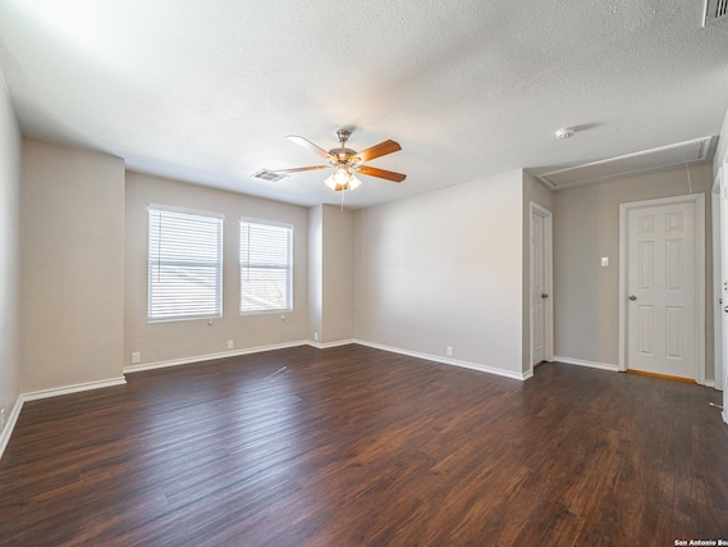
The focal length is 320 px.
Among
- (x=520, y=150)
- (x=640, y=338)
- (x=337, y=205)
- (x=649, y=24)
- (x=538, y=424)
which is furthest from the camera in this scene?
(x=337, y=205)

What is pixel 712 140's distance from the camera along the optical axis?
2.99m

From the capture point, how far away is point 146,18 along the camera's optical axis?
5.85 feet

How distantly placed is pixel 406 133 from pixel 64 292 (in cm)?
395

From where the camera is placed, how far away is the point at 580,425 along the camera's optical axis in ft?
8.79

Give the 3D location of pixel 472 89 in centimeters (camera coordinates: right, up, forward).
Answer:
(79, 134, 230)

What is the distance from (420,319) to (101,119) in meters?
4.50

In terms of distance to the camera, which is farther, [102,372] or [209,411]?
[102,372]

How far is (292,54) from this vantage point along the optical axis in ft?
6.59

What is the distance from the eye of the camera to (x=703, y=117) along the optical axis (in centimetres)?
259

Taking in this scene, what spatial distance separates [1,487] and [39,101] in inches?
109

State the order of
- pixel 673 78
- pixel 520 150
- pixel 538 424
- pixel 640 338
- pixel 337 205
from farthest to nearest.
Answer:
pixel 337 205
pixel 640 338
pixel 520 150
pixel 538 424
pixel 673 78

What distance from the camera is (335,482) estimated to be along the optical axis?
1.99 metres

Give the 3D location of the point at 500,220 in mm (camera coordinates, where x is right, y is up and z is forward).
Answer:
(1817, 692, 4174)

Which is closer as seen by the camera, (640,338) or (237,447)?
(237,447)

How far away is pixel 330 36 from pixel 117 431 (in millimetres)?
3324

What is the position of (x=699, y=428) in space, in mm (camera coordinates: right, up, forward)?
(2800, -1291, 2577)

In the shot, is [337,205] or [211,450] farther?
[337,205]

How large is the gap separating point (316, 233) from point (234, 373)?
285 centimetres

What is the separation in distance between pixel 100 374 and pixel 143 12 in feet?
12.2

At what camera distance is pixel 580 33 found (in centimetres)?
177

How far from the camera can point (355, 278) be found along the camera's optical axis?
6.46 meters

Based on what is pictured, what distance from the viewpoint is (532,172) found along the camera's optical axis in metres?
4.06
